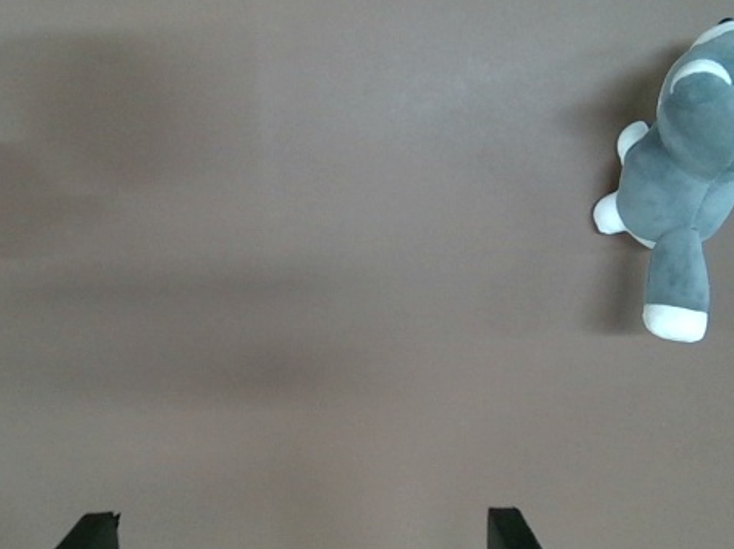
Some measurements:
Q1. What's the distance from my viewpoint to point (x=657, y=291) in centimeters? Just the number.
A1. 56.1

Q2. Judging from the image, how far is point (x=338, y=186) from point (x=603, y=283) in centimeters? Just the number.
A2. 29.4

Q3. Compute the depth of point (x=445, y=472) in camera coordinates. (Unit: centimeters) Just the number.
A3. 69.7

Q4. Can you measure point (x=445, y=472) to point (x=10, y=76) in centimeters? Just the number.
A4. 62.1

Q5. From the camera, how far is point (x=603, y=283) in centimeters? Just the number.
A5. 66.0

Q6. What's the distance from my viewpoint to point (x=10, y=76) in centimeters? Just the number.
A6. 62.3

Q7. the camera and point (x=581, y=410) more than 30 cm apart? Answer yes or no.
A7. Yes.

